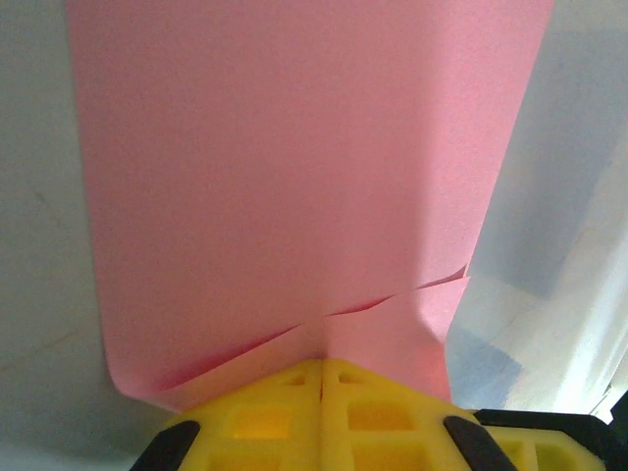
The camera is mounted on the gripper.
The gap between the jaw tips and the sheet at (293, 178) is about 2.0 in.
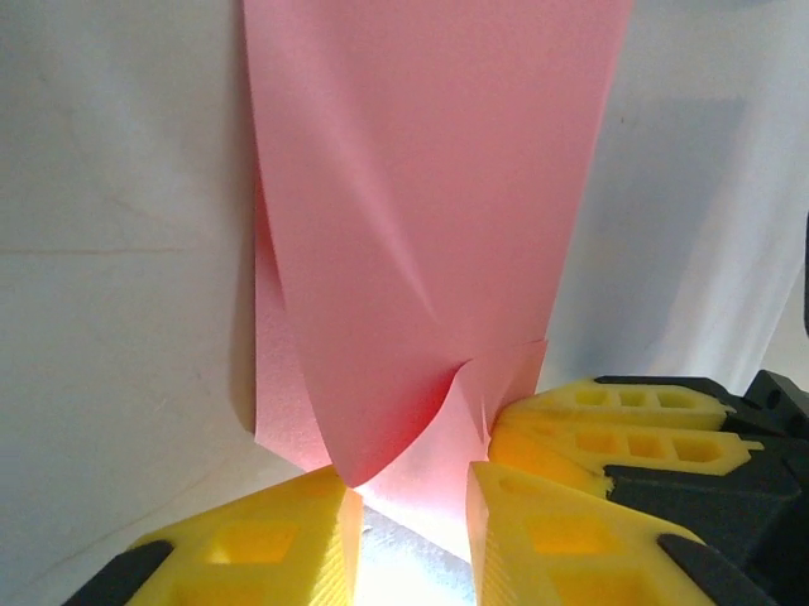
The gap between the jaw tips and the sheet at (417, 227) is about 2.0 in.
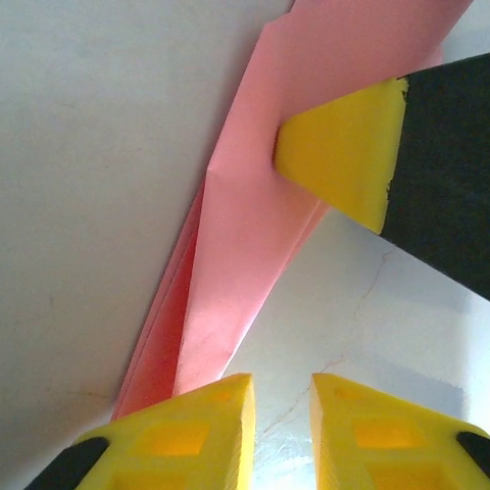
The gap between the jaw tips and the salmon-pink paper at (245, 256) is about 1.5 in.
